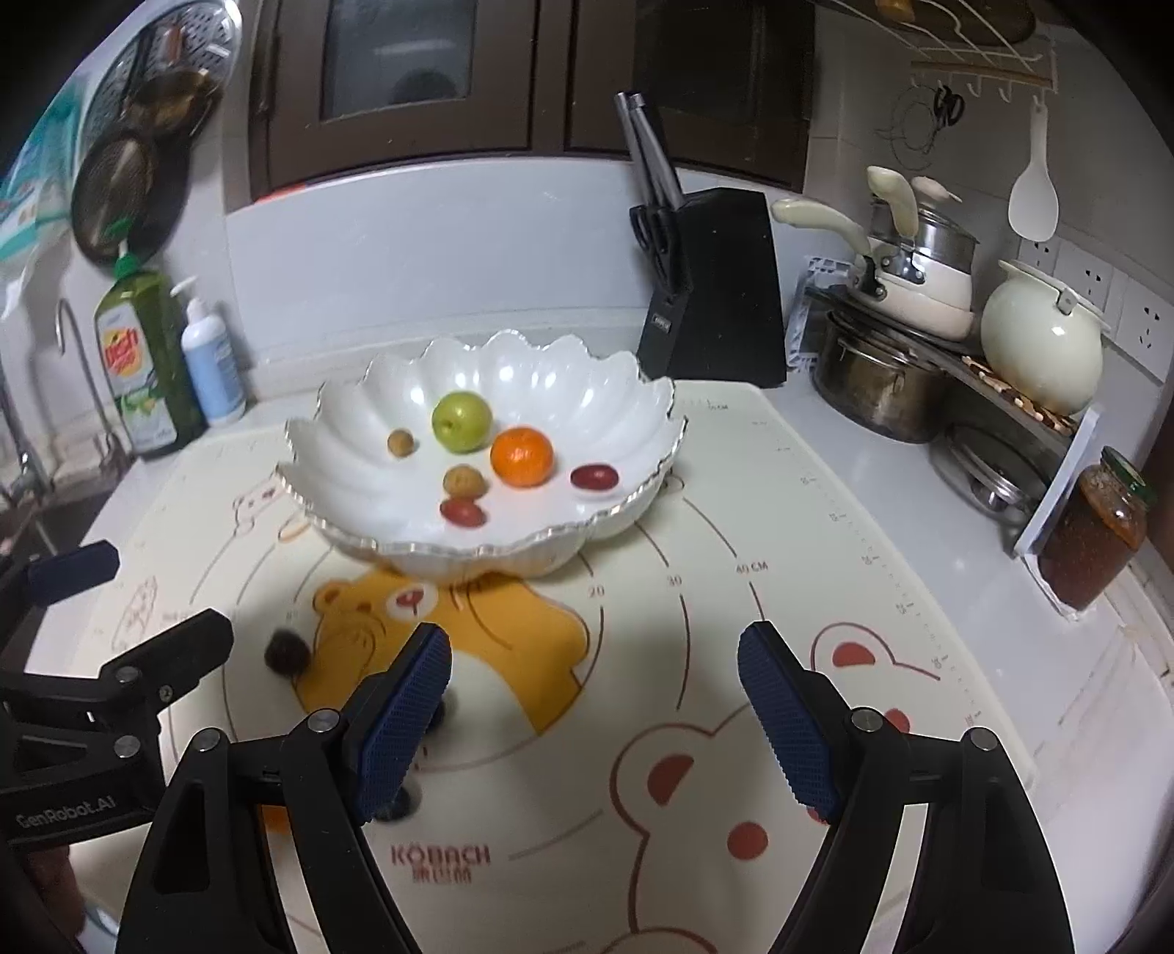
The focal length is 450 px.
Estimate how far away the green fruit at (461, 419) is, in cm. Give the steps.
True size ≈ 4.8 cm
Edges: (461, 391), (461, 453)
Size in pixels = 453 - 391 = 62 px
Depth = focal length · true size / size in pixels = 450 · 4.8 / 62 = 34.8 cm
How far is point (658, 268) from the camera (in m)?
0.432
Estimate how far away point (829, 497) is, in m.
0.349
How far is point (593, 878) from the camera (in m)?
0.141
